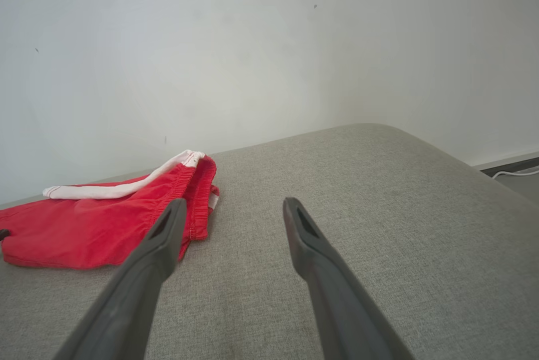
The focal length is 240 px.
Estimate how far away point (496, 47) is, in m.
0.478
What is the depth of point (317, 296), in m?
0.071
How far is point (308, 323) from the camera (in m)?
0.162
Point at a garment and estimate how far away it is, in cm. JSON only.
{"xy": [77, 230], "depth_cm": 25.8}
